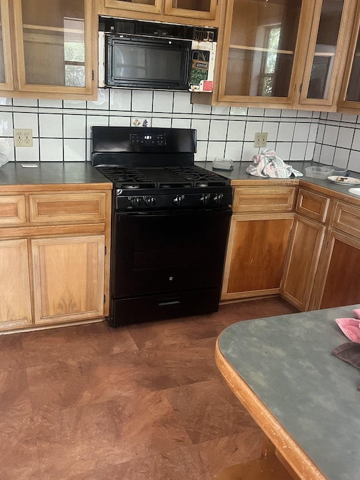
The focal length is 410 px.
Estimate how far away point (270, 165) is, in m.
2.625
